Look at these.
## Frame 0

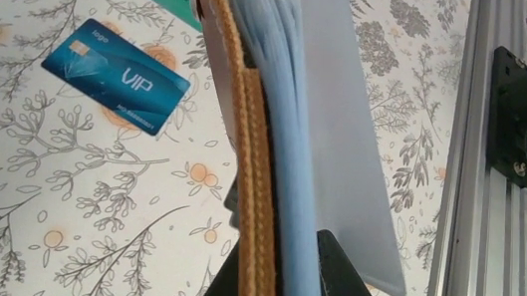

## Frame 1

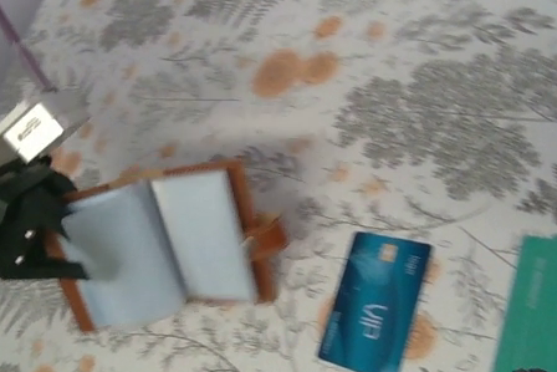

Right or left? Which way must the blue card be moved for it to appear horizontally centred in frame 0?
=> right
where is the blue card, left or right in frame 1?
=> right
